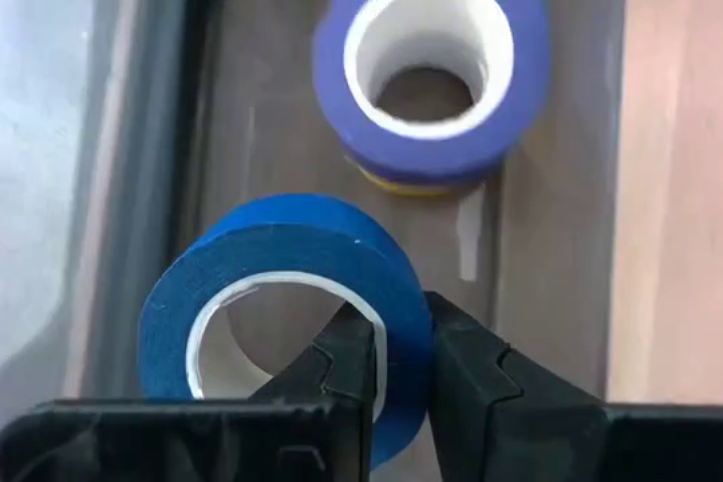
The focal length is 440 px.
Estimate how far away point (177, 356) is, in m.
0.087
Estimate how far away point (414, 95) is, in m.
0.163
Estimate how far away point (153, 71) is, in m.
0.158
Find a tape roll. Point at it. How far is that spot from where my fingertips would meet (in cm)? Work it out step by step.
Where the fingertips would meet: at (398, 321), depth ≈ 11.0 cm
Tape roll: at (478, 39), depth ≈ 11.7 cm
Ahead = object depth − fingertip depth = 11.7 − 11.0 = 0.7 cm
Right of the fingertips ≈ 2.3 cm
Down from the fingertips ≈ -7.5 cm
Straight-line distance = √(ahead² + right² + down²) = √(0.7² + 2.3² + (-7.5)²) = 7.9 cm
